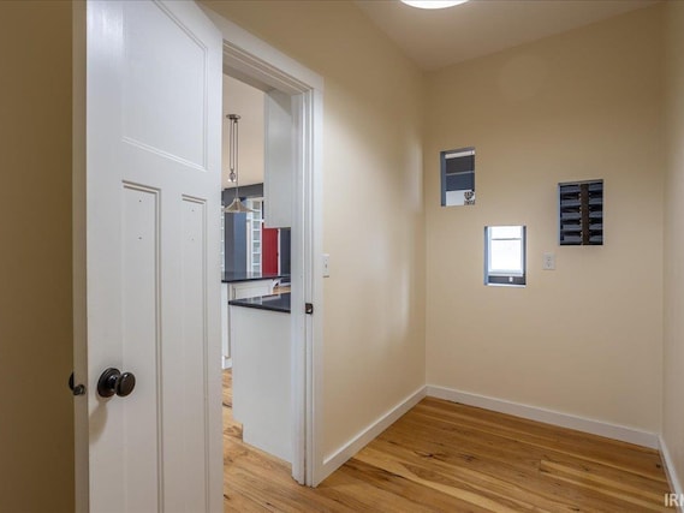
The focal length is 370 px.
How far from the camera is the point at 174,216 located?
112cm

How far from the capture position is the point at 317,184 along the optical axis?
195 centimetres

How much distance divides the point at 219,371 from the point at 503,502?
1.54 m

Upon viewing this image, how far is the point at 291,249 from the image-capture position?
1.98 metres

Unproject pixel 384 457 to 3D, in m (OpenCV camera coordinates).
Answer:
(0.25, 1.20, 2.23)

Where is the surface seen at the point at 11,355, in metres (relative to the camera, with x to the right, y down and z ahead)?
(-0.98, 0.29, 1.07)

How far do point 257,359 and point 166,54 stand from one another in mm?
1730

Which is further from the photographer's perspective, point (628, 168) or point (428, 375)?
point (428, 375)

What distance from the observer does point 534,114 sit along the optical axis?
2.75m

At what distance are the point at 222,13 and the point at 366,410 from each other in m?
2.25

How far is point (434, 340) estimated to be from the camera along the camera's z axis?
3.18 m

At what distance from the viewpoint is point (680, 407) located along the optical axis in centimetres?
184

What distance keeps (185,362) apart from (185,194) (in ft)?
1.77

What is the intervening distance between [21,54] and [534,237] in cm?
292

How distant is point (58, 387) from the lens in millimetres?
1165

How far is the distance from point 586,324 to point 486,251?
82 centimetres

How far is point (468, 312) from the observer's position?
9.94 ft

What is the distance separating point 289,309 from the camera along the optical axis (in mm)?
2106

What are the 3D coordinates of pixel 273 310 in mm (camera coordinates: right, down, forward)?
(-405, 318, 2175)

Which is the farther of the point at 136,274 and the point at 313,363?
the point at 313,363

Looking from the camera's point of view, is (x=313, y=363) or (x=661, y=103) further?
(x=661, y=103)

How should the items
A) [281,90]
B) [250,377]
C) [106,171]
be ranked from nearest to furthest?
1. [106,171]
2. [281,90]
3. [250,377]

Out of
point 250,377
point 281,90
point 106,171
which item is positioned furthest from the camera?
point 250,377
